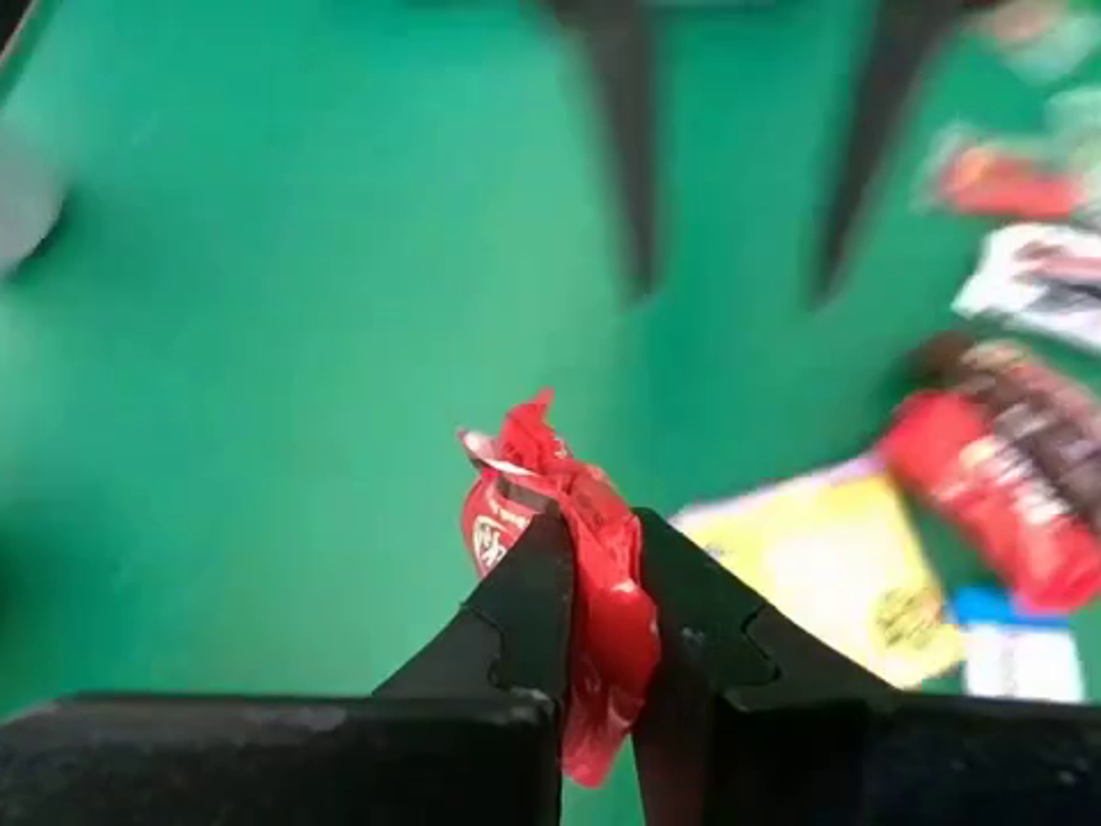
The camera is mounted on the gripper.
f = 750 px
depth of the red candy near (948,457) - 24.5 cm
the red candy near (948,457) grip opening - 2.9 cm
